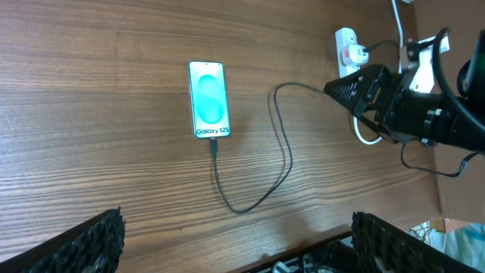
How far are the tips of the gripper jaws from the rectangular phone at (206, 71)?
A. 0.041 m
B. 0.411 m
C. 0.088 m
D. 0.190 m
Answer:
B. 0.411 m
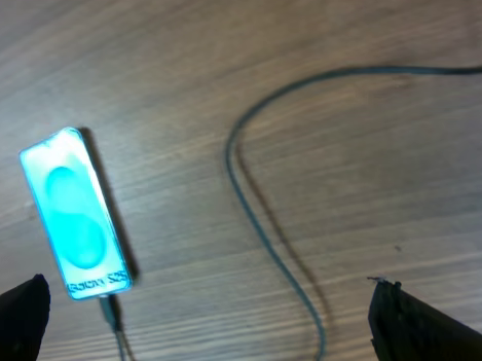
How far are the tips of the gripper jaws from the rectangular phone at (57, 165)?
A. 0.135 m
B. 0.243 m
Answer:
B. 0.243 m
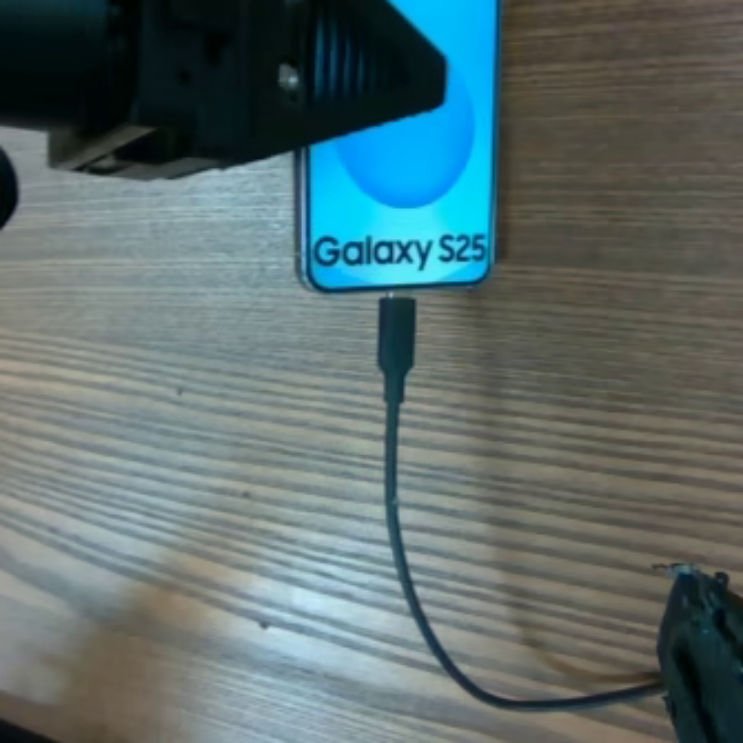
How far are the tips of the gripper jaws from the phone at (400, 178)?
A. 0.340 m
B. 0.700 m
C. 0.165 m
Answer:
C. 0.165 m
